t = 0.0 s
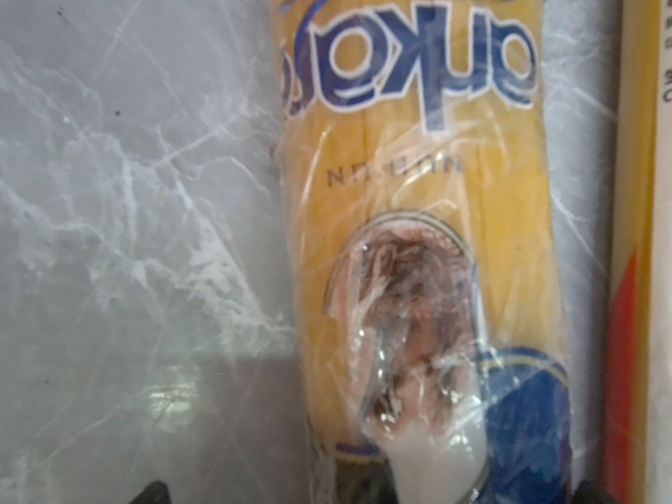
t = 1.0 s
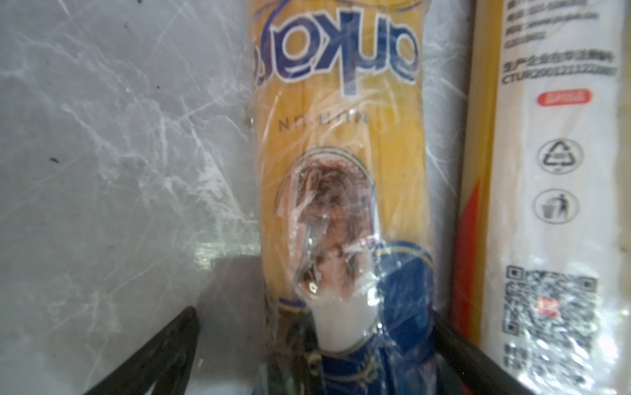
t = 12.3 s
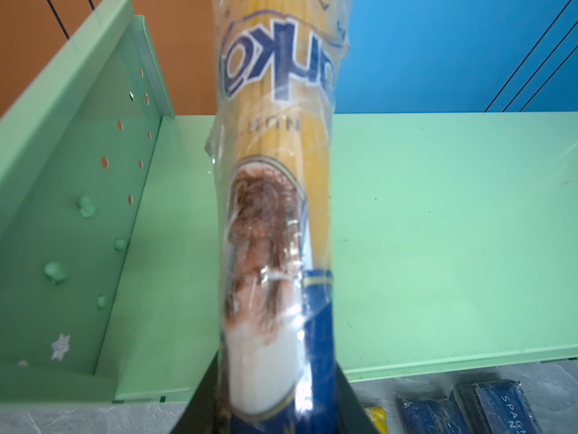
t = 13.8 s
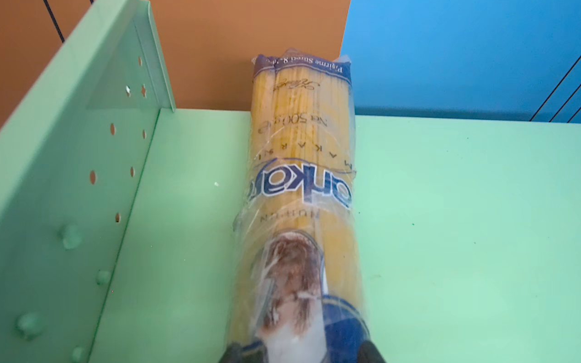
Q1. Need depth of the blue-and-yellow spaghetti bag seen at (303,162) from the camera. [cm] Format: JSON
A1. {"estimate_cm": 16.1}

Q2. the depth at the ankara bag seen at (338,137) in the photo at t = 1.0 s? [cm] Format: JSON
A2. {"estimate_cm": 6.5}

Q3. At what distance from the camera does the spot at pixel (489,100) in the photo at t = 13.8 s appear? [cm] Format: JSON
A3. {"estimate_cm": 41.9}

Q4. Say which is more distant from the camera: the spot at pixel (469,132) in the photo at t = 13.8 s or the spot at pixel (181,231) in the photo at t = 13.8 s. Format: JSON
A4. {"estimate": "spot at pixel (469,132) in the photo at t = 13.8 s"}

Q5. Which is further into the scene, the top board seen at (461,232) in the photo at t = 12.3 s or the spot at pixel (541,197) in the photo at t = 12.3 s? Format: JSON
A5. {"estimate": "spot at pixel (541,197) in the photo at t = 12.3 s"}

